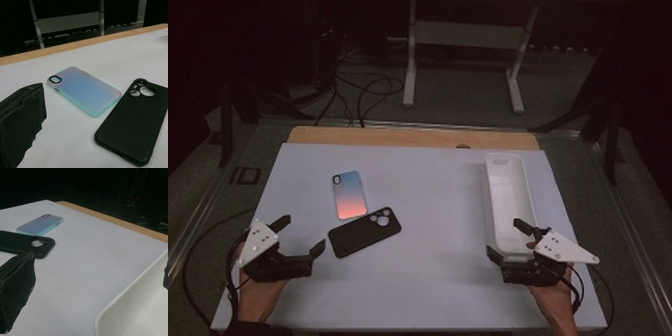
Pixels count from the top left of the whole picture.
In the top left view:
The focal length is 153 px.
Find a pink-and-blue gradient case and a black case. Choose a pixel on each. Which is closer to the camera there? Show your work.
Pink-and-blue gradient case: pixel (84, 90), depth ≈ 28.9 cm
Black case: pixel (135, 119), depth ≈ 22.9 cm
Depths: 22.9 < 28.9
Closer to the camera: black case
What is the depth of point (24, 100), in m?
0.070
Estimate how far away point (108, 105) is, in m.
0.264
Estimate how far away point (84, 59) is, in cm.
39.4
